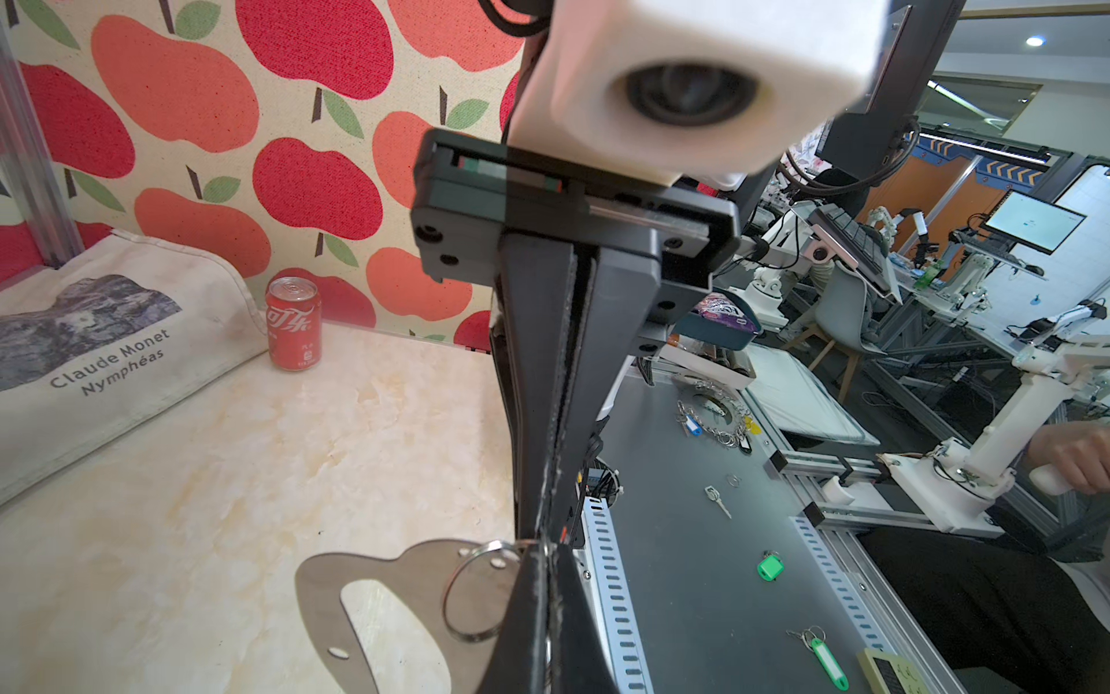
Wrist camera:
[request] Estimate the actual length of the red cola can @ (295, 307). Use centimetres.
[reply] 12.4
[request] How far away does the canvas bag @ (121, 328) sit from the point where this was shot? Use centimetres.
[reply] 43.4
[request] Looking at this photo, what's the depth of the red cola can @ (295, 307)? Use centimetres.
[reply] 50.8
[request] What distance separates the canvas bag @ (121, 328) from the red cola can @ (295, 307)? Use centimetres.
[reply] 16.7
